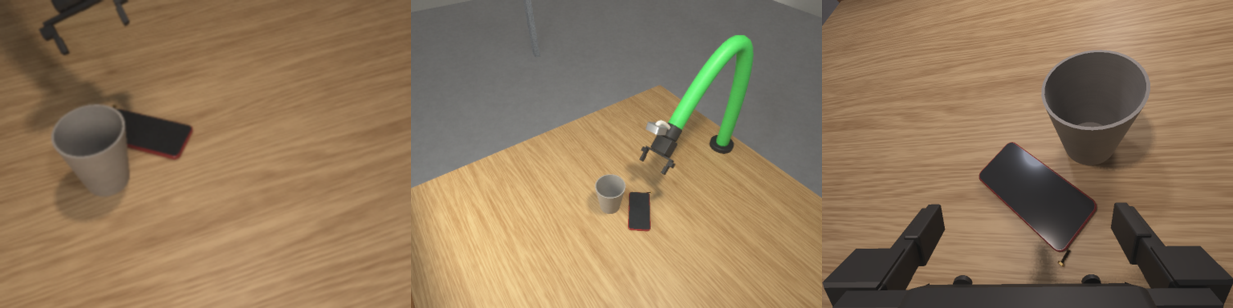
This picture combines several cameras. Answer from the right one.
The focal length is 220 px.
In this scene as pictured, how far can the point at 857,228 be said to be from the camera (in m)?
0.30

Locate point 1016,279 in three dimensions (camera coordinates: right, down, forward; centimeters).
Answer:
(-1.2, 13.3, 22.8)

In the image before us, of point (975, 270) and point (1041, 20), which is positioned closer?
point (975, 270)

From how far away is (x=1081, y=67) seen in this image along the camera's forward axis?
0.22 metres

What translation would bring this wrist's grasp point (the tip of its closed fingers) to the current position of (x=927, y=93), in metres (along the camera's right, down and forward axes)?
(-0.184, -0.142, 0.289)

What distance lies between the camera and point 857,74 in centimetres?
47.8

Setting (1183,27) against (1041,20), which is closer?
(1183,27)

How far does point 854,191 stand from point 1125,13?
53.2 centimetres

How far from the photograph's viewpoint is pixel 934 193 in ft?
0.98

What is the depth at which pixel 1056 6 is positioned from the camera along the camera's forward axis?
42.6 centimetres

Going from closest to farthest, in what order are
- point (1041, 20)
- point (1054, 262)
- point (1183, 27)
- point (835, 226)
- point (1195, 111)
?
point (1054, 262) → point (1195, 111) → point (835, 226) → point (1183, 27) → point (1041, 20)

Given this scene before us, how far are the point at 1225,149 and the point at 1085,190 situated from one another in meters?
0.16

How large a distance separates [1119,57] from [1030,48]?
22.9 cm

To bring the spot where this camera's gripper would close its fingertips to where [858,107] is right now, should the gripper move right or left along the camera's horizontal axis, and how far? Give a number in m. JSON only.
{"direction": "left", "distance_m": 0.333}

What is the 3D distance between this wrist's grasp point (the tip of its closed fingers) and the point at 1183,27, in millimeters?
397

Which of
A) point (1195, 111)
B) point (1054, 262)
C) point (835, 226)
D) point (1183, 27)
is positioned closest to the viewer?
point (1054, 262)

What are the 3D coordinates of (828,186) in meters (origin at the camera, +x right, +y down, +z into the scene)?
(-0.320, 0.052, 0.347)

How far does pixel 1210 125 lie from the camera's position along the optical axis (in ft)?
0.84

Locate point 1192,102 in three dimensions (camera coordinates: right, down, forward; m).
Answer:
(0.209, -0.066, 0.273)

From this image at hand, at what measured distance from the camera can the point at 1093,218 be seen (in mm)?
238

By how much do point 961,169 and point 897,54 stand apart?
35.5 centimetres

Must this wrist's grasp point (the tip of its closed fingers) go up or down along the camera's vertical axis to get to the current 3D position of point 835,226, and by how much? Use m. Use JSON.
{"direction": "down", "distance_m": 0.073}

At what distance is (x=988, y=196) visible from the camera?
0.28m

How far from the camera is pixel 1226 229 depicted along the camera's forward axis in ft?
0.68

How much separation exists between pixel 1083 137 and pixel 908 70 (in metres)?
0.42

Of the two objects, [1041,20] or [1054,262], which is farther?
[1041,20]

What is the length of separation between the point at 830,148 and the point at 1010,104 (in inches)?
13.29
